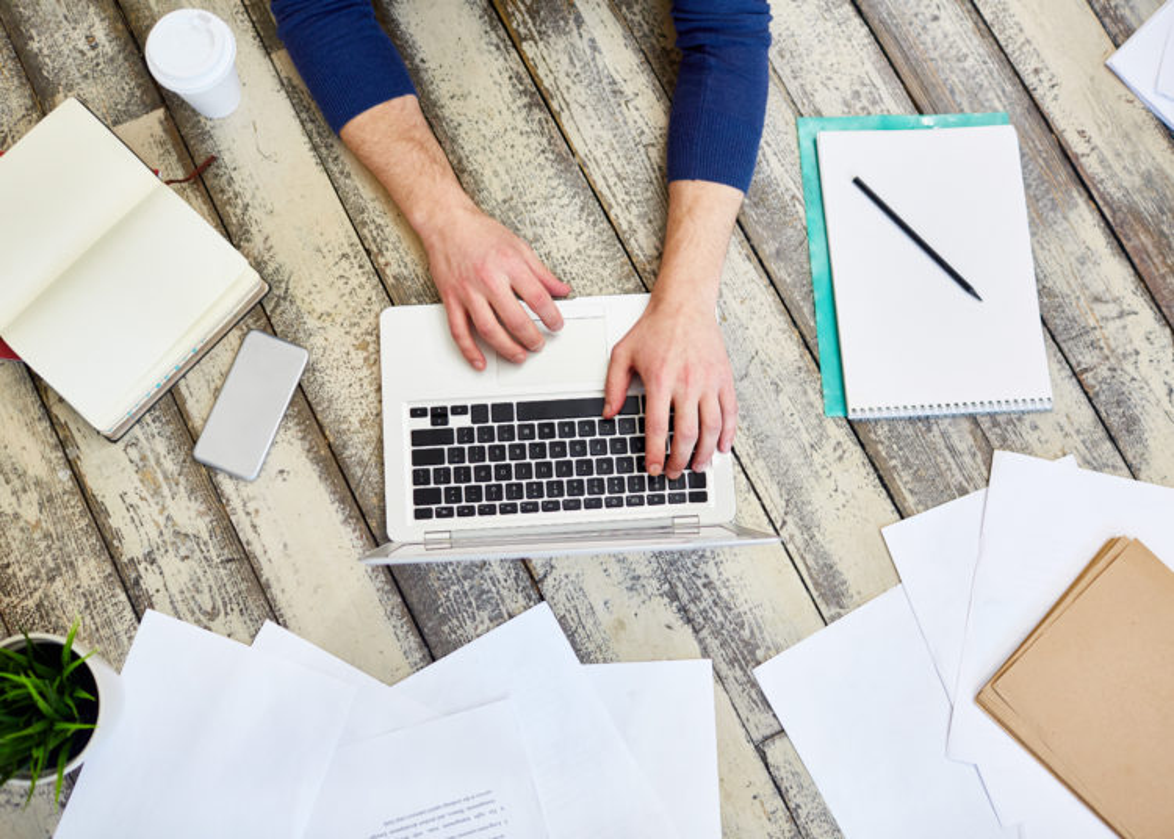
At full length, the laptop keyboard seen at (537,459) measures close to 26.8 cm.
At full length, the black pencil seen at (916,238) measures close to 17.6 cm.
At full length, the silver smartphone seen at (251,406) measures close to 13.7 cm.
